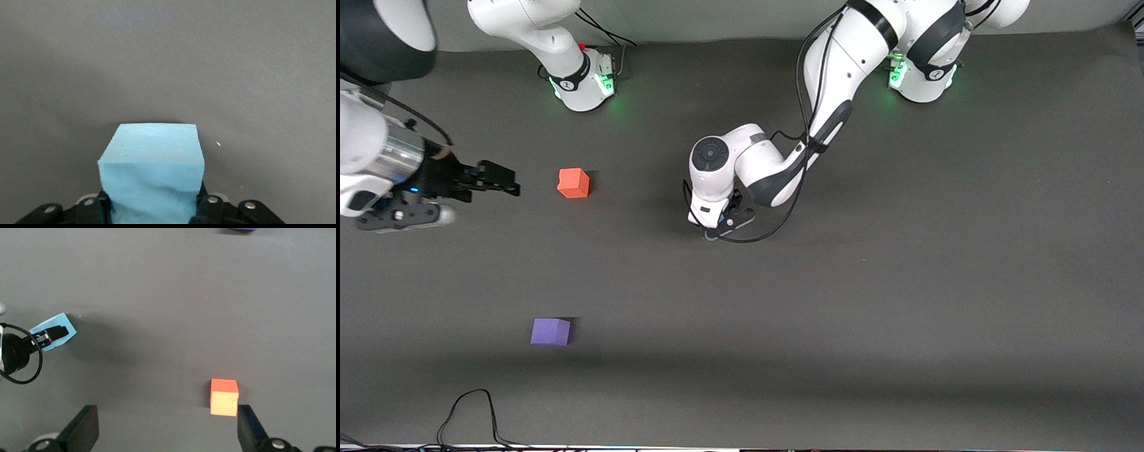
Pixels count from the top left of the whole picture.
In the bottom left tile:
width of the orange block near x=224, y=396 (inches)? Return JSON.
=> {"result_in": 2.6}
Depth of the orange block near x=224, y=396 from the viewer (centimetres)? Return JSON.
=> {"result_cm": 54.2}
